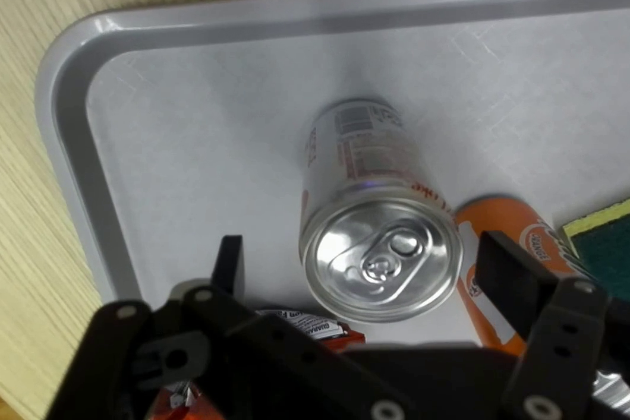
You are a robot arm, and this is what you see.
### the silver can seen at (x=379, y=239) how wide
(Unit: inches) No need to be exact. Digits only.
2

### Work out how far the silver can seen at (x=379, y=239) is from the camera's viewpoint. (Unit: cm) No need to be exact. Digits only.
14

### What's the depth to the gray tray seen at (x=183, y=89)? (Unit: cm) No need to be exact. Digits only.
22

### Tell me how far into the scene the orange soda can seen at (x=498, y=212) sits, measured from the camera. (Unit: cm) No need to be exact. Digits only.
23

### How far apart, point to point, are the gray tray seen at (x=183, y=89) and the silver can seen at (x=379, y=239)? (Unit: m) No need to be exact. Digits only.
0.13

